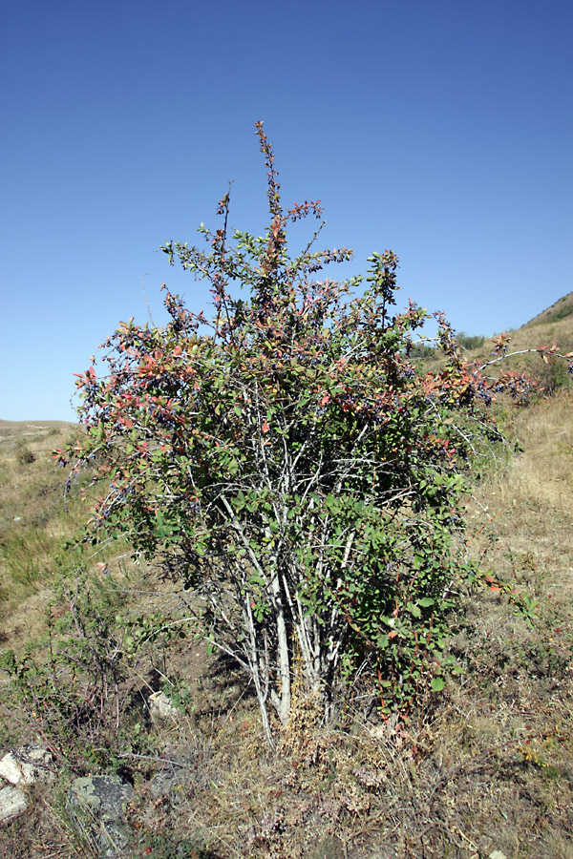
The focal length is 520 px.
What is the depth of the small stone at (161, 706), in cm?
362.9
